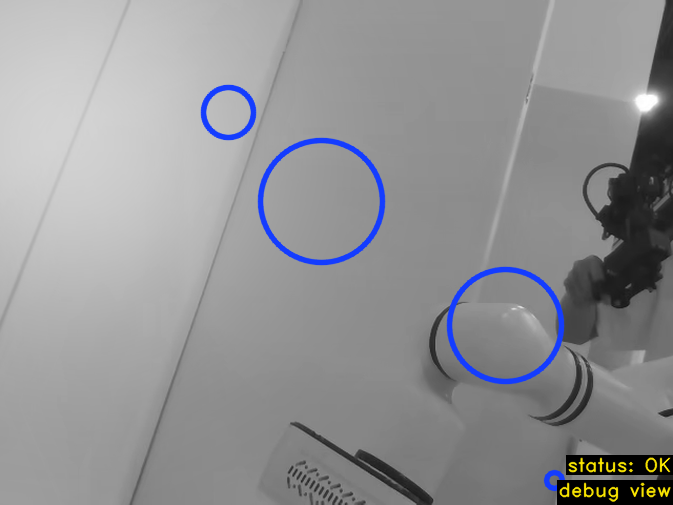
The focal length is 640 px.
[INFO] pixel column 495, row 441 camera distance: 1.912 m
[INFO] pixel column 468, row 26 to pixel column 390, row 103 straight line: 0.173 m
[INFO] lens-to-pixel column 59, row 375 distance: 0.670 m
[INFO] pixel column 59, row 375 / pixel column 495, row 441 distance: 1.523 m
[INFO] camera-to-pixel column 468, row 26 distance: 1.000 m
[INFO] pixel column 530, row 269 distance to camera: 2.032 m
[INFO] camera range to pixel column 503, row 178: 0.927 m
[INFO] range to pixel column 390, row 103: 0.983 m
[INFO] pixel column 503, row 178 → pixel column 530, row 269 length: 1.180 m
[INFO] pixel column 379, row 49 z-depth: 1.012 m
